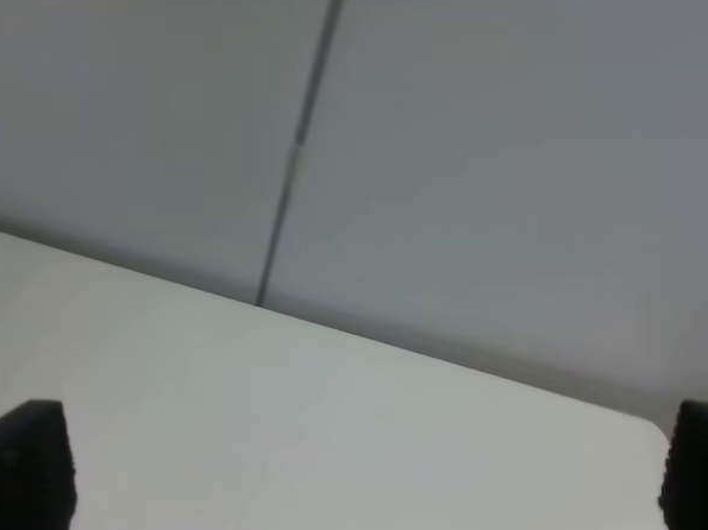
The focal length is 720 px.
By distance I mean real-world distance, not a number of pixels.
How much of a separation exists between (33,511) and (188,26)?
424 millimetres

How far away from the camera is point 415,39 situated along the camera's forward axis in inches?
18.31

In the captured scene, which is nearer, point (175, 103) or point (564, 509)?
point (175, 103)

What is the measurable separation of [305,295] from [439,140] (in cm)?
21.7

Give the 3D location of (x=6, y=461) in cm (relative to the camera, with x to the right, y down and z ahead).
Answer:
(-4.6, 2.6, 9.8)

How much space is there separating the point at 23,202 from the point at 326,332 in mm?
280

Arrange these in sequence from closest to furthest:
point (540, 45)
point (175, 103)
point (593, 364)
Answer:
1. point (540, 45)
2. point (175, 103)
3. point (593, 364)

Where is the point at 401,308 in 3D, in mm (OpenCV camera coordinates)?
(44, 40, 665)

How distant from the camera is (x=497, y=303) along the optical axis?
25.35 inches

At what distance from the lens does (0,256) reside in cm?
59.1

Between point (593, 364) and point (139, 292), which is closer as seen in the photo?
point (139, 292)

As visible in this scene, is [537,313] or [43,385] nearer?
[43,385]

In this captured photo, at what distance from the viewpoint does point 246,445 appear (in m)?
0.561

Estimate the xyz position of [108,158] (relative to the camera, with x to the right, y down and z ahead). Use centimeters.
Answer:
(-19.2, -8.4, 57.5)

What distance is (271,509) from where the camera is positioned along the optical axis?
542 mm

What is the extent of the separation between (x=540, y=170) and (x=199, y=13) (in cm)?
25.9

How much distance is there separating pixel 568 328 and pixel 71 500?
0.588 m

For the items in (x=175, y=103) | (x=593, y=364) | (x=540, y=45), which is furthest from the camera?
(x=593, y=364)

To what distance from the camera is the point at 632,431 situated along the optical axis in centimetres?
64.4

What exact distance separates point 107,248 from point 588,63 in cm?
43.1

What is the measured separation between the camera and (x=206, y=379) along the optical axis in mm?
578

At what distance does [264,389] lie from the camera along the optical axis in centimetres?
58.5

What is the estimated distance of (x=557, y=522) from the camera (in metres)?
0.588
